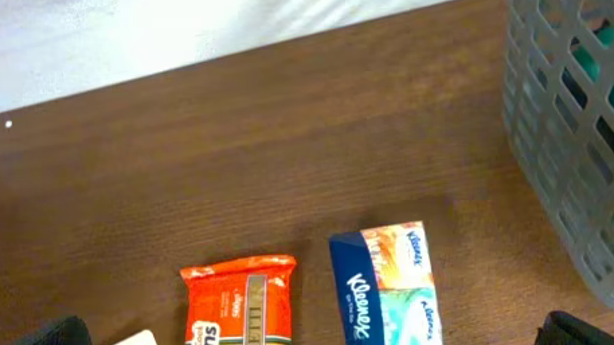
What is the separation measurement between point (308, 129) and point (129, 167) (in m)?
0.21

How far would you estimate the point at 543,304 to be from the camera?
0.33 m

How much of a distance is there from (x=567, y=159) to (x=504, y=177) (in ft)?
0.39

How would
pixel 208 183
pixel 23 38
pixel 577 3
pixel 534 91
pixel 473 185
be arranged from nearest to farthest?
pixel 577 3 → pixel 534 91 → pixel 473 185 → pixel 208 183 → pixel 23 38

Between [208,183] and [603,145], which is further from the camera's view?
[208,183]

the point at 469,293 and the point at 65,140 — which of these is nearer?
the point at 469,293

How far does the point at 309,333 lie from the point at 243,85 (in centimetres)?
30.0

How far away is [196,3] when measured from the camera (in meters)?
0.50

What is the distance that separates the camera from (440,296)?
0.35 m

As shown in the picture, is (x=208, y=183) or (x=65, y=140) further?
(x=65, y=140)

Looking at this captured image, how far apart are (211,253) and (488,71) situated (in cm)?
33.7

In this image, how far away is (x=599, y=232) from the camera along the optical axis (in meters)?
0.26

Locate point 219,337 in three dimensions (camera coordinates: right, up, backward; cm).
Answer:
(-6.8, -13.0, -34.3)

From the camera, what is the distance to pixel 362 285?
30.2cm

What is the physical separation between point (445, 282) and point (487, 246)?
48 millimetres

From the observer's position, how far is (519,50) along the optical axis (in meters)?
0.29

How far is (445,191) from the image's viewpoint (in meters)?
0.39

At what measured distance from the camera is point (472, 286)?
1.131ft

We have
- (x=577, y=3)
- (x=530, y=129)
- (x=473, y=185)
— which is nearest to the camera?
(x=577, y=3)

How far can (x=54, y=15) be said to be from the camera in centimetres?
49.5

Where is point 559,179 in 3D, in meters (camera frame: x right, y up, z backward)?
(0.176, -0.005, -0.295)

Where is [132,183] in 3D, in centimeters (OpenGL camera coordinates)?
(-19.0, -1.2, -48.5)

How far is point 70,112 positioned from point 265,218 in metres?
0.33
